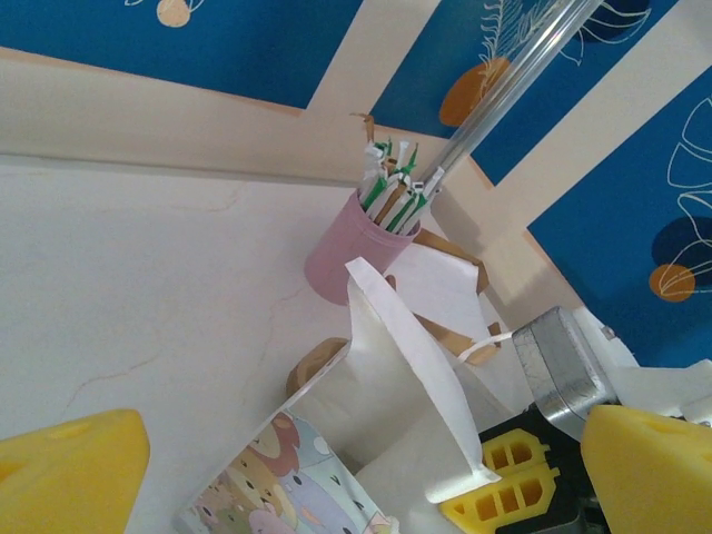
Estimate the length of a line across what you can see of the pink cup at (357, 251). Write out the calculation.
Physical span ≈ 9.5 cm
Edge pixels: (327, 230), (384, 270)
Span in the image = sqrt((384 - 327)^2 + (270 - 230)^2) = 70 px
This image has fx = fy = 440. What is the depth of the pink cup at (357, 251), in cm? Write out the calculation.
Distance = focal length * physical span / span in the image = 440 * 9.5 / 70 = 59.7 cm
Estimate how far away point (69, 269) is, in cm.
47.4
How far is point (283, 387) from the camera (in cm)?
51.9
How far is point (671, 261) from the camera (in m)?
0.691
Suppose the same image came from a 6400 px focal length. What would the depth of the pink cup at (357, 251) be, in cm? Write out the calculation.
Distance = focal length * physical span / span in the image = 6400 * 9.5 / 70 = 868.6 cm
